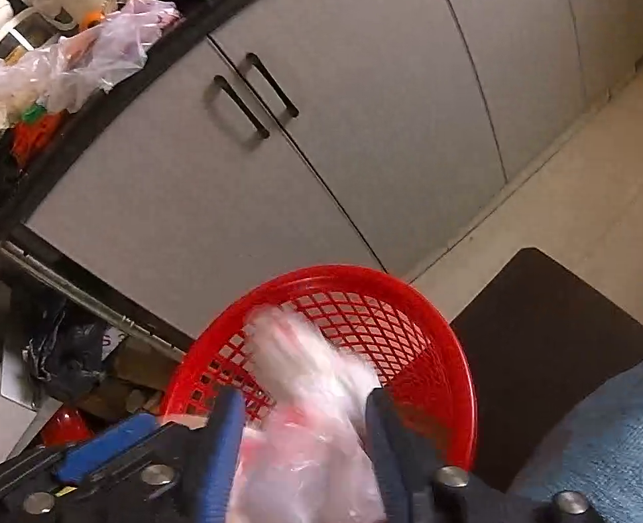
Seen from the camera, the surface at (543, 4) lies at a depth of twenty-six inches.
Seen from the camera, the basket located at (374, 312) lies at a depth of ten inches.
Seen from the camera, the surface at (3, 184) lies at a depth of nineteen inches.
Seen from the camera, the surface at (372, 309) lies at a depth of ten inches.
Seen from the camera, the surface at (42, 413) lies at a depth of twenty-seven inches.
